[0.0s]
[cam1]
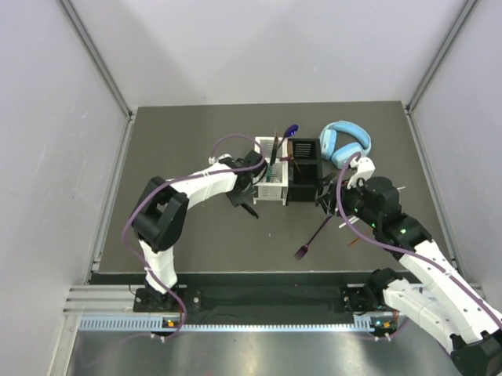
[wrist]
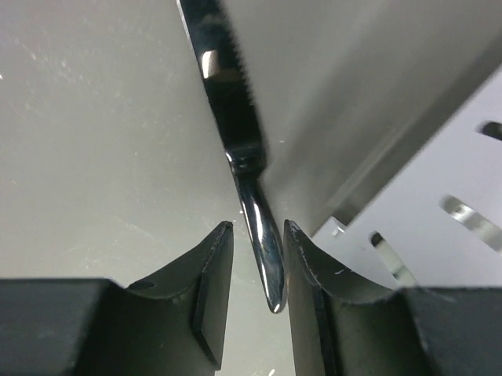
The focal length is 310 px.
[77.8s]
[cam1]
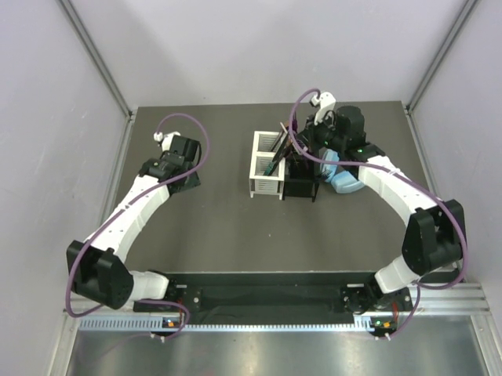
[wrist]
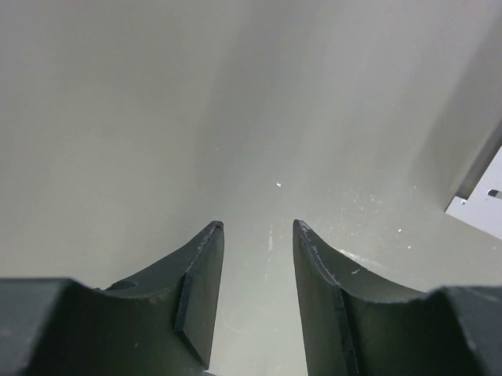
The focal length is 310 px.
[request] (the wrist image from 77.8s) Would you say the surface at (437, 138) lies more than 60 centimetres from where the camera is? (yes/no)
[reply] No.
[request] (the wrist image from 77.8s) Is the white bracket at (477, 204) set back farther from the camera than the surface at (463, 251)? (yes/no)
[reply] No.
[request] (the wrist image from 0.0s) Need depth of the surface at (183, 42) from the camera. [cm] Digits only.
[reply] 14
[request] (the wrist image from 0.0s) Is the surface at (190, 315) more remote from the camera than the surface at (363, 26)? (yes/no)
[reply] No.
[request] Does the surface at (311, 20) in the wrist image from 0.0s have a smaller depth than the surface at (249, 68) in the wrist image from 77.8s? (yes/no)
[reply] Yes.
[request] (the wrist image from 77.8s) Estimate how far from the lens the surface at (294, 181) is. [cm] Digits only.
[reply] 30
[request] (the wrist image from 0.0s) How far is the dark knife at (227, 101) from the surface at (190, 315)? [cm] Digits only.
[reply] 11
